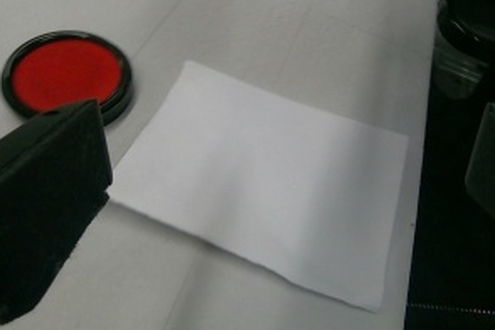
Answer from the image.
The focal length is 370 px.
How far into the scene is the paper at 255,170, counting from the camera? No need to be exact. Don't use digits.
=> eight inches
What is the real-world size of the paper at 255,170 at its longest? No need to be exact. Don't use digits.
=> six inches
